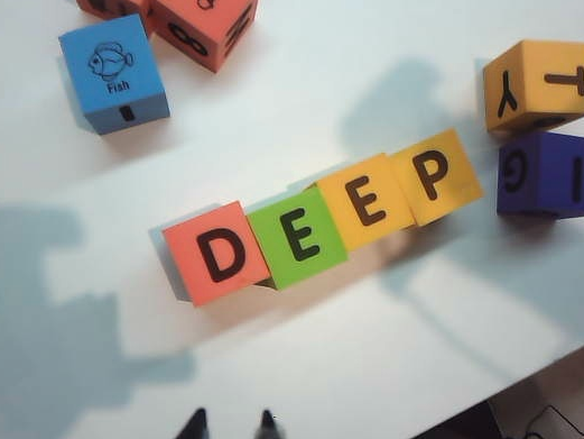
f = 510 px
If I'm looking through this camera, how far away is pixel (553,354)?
39.0cm
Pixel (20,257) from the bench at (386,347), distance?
25.8cm
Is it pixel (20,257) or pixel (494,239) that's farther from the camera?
pixel (494,239)
